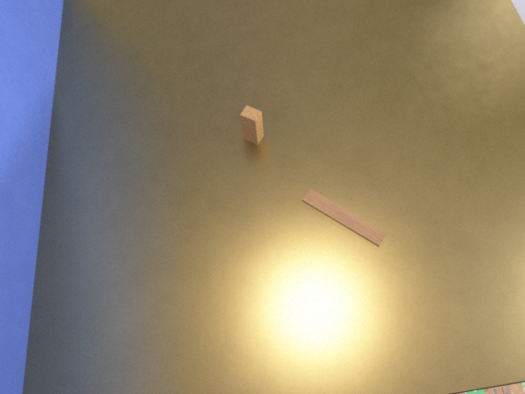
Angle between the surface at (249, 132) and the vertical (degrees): 0 deg
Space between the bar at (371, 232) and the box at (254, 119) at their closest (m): 0.15m
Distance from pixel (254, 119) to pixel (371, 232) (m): 0.31m
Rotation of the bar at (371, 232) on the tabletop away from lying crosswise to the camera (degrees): 35 deg
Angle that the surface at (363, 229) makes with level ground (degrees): 1 deg
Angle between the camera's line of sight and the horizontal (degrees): 64 deg
